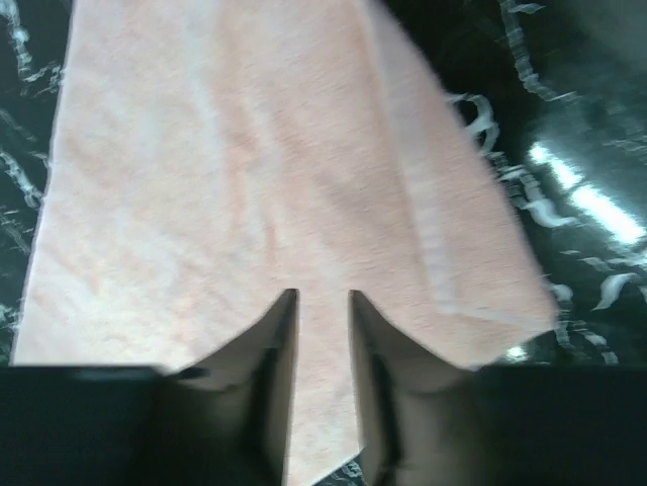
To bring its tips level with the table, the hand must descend 9.5 cm.
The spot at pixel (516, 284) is 0.0 cm above the table.
